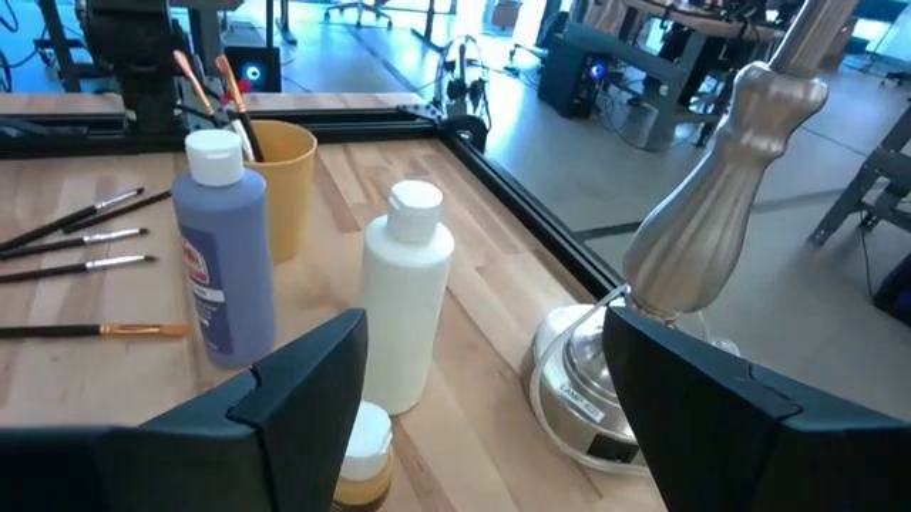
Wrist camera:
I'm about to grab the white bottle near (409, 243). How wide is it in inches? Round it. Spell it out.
two inches

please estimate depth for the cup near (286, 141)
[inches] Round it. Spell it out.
sixteen inches

